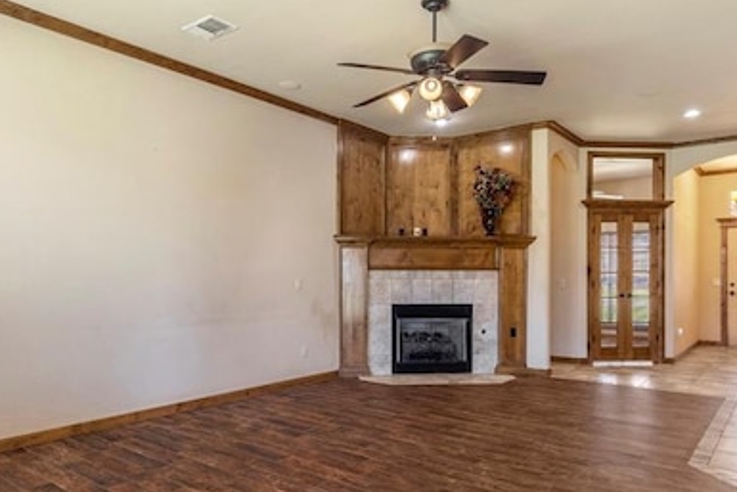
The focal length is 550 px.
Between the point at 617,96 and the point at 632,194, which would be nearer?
the point at 617,96

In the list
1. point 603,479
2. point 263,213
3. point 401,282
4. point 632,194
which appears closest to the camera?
point 603,479

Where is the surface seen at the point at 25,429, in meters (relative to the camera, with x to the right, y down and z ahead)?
(-2.47, 1.32, 3.67)

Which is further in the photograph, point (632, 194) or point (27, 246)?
point (632, 194)

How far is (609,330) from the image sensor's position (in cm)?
806

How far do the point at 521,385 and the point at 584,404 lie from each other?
3.17 feet

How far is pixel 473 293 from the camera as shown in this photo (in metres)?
7.06

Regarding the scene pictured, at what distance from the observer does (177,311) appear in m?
4.77

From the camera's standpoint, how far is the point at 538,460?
12.2 feet

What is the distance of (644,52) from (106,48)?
448 cm

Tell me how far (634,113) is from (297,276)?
4.38 metres

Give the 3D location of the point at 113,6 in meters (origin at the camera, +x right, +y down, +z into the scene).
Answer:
(-1.83, -1.70, 3.86)

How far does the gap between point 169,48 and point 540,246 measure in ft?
16.1

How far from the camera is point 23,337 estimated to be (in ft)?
12.1

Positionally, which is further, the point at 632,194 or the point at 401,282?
the point at 632,194

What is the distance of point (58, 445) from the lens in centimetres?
372

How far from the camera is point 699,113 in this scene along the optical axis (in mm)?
6753

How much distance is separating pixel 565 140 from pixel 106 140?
19.3 feet

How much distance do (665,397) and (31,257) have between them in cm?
597

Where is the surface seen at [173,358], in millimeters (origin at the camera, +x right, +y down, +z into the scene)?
(-1755, 1016, 4709)

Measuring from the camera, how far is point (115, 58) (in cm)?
440

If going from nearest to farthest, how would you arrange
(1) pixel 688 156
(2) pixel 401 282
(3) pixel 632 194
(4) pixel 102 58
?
(4) pixel 102 58 < (2) pixel 401 282 < (1) pixel 688 156 < (3) pixel 632 194

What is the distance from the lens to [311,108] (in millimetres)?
6312
